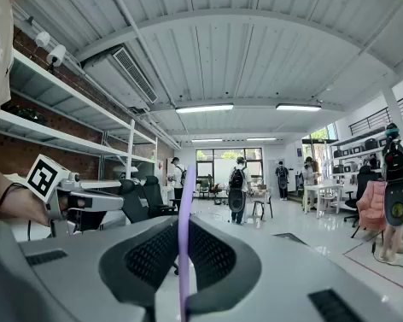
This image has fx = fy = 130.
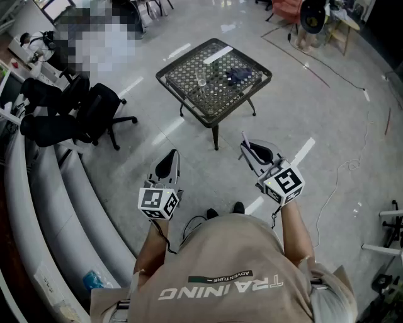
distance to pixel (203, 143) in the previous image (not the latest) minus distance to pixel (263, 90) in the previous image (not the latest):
2.9m.
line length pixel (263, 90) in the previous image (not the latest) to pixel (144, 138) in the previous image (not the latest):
2.7m.
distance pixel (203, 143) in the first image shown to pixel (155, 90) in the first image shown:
3.2m.
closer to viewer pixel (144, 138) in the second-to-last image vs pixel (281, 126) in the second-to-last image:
Pixel (144, 138) in the second-to-last image.
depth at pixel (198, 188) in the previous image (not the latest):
5.3m.
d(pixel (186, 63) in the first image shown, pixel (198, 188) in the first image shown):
4.5m.
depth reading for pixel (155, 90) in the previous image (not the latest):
2.4m.
